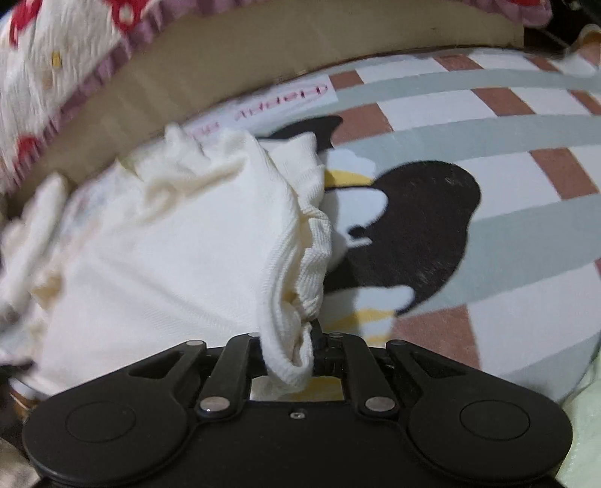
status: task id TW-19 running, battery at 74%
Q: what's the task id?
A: TW-19
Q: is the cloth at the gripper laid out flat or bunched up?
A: it's bunched up where the gripper is, with folds sticking up.
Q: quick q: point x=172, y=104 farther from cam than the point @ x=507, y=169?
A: Yes.
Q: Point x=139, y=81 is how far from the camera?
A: Around 393mm.
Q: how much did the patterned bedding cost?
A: i can't tell its price from the photo.
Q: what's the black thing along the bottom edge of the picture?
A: the robot's gripper
